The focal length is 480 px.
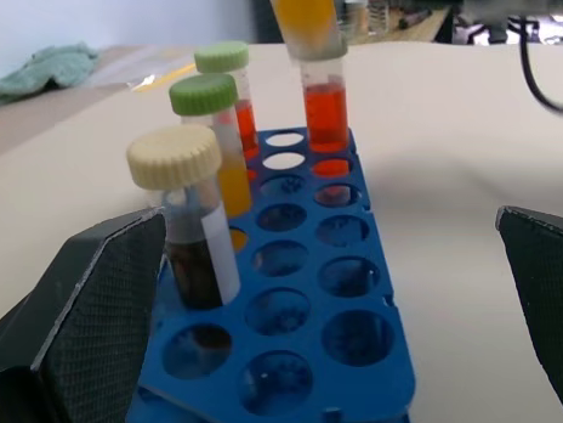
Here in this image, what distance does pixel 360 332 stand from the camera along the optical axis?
0.200 m

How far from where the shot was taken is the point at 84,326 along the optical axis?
66mm

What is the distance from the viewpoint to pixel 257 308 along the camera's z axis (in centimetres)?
21.2

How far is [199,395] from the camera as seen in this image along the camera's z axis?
0.566ft

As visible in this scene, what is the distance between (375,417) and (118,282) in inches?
4.43

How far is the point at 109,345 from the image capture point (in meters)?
0.074

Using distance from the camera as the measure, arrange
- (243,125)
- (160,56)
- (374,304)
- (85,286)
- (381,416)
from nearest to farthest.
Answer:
(85,286), (381,416), (374,304), (243,125), (160,56)

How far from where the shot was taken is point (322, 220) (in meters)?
0.252

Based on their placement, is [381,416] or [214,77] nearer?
[381,416]

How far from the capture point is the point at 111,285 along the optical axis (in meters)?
0.074

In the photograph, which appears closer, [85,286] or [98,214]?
[85,286]

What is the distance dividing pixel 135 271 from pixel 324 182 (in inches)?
8.36

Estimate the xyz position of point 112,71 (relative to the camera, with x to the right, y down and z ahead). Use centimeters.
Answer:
(-26.5, -22.0, 73.7)

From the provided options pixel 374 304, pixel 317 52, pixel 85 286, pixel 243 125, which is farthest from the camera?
pixel 243 125

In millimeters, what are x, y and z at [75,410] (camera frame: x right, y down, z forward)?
(-27, 26, 64)

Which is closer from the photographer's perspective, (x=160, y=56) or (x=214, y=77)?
(x=214, y=77)

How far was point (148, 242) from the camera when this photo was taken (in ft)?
0.295

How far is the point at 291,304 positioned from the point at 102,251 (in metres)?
0.148

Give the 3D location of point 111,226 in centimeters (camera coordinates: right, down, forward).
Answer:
(-2.9, 0.3, 8.3)

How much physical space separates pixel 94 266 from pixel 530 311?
0.076 m

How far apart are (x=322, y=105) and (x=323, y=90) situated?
1.0 cm

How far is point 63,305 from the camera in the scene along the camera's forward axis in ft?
0.208

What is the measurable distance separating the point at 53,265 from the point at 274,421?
0.112 meters
